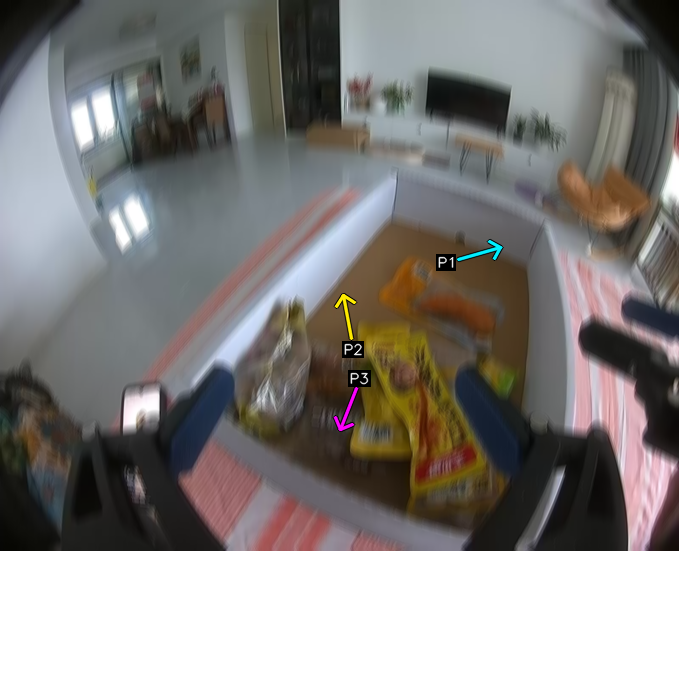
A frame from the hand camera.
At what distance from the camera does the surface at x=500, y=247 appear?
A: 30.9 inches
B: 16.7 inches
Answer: B
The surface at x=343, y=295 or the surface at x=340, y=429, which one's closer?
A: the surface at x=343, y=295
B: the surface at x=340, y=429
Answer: B
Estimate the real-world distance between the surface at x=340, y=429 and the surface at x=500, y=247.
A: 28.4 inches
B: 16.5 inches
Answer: B
